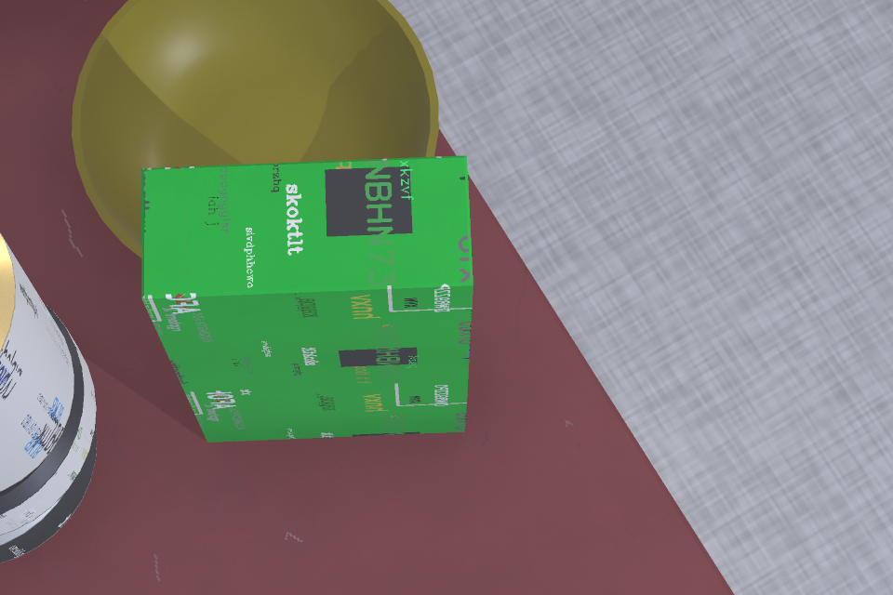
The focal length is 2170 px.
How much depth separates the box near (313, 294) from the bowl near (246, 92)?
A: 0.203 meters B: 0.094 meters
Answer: A
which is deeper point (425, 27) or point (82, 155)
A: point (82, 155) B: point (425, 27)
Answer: B
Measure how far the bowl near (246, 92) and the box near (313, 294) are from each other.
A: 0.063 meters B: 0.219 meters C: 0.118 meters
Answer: B
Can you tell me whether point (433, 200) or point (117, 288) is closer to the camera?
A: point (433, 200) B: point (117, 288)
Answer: A
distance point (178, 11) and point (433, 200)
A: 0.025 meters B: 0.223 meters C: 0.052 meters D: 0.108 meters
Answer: B
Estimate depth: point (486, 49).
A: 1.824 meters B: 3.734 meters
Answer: A
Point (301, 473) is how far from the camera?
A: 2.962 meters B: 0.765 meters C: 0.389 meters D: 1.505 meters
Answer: B
